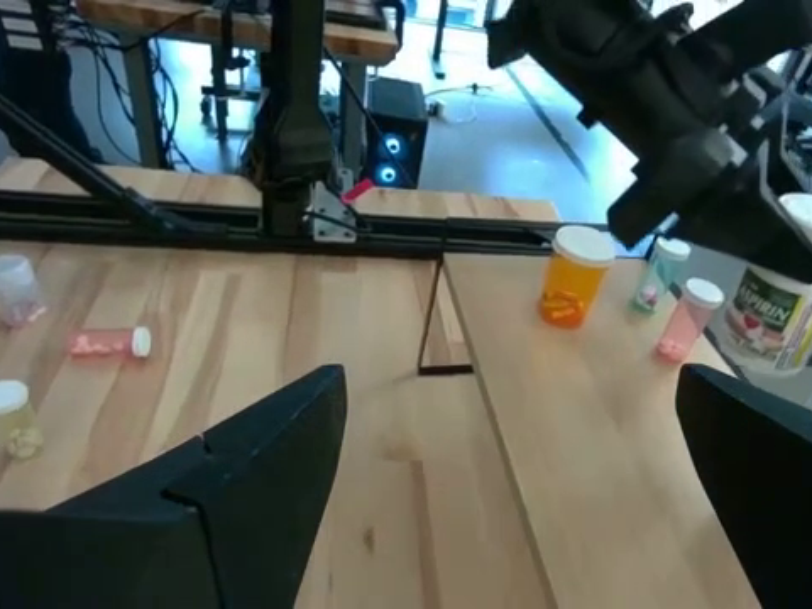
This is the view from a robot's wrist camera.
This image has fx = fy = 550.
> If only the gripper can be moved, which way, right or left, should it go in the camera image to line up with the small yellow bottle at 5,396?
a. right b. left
b
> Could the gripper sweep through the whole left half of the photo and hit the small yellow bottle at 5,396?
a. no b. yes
b
